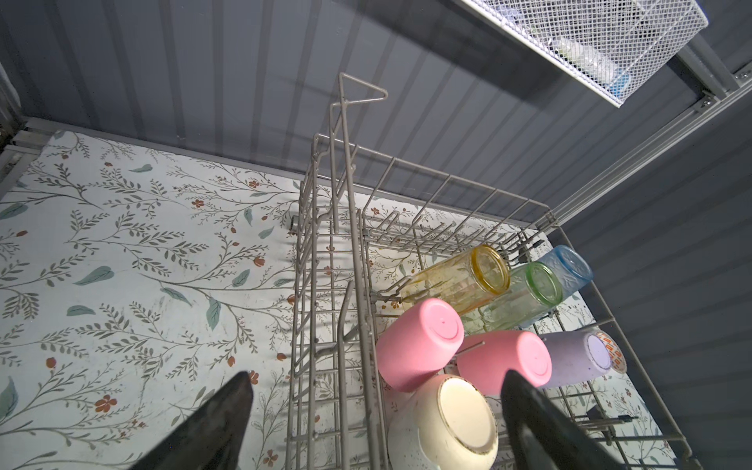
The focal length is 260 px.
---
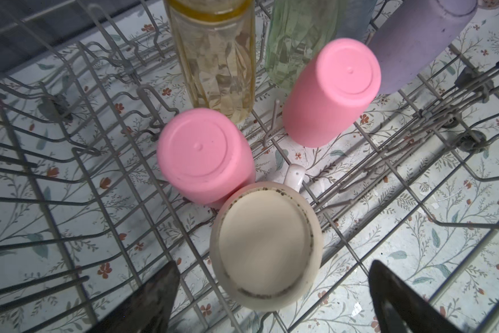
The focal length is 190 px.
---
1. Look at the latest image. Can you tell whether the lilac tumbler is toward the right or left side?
right
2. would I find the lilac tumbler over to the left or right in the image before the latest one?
right
